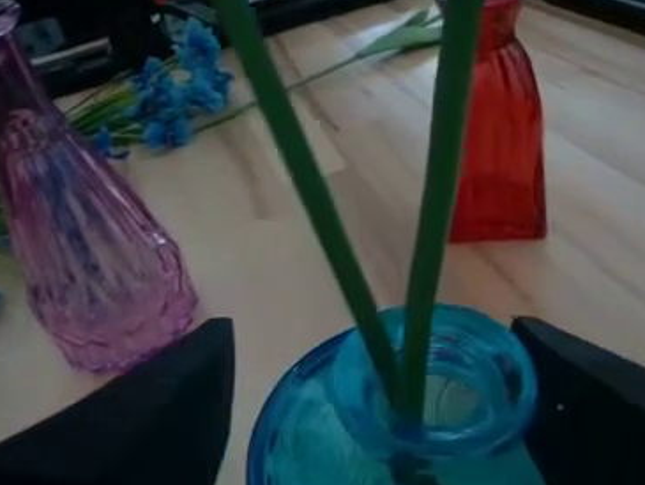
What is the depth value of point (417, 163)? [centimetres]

Approx. 33.4 centimetres.

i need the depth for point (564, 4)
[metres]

Approx. 0.486 metres.

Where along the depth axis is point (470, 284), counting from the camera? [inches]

Approx. 9.8 inches.

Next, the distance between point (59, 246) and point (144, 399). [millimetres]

Approx. 173 millimetres.

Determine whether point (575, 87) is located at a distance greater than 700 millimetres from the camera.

No.

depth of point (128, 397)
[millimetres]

Approx. 71 millimetres.

